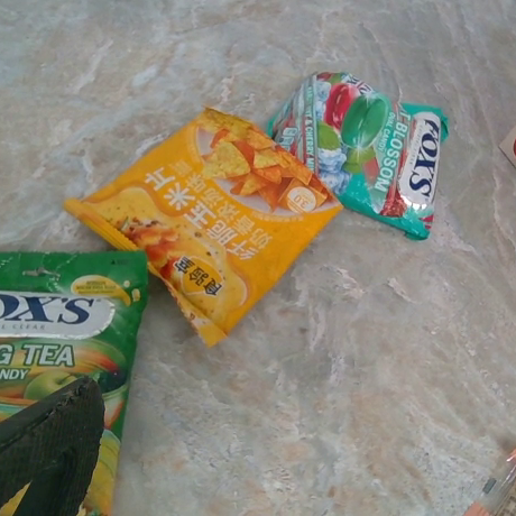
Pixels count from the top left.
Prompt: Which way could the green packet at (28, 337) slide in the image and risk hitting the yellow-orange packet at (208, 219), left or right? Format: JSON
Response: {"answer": "right"}

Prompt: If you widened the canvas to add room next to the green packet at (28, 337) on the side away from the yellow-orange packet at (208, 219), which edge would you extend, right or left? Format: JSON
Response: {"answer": "left"}

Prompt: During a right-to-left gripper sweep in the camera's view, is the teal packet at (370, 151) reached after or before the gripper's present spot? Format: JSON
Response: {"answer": "before"}

